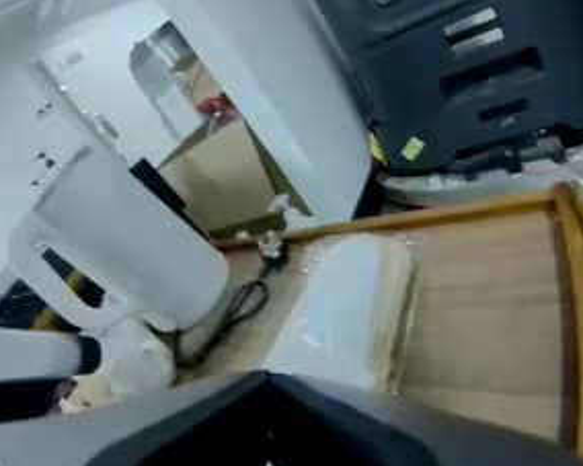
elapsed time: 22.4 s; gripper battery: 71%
Please compute the straight-line distance between the point at (33, 142) and the point at (52, 148). I need it in cm. About 19 cm.
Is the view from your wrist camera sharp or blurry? The view is rather blurry, with soft edges and little fine detail.
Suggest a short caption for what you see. White kettle on a cluttered wooden tray
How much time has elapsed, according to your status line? The elapsed time is 22.4 s.
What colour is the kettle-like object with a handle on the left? It is white.
Are the camera and the point at (343, 300) less than 10 cm apart? Answer yes or no. No.
Which is farther away in this picture, the point at (547, 249) or the point at (52, 148)? The point at (52, 148).
Camera distance of the point at (128, 27)? I need it in cm. About 292 cm.
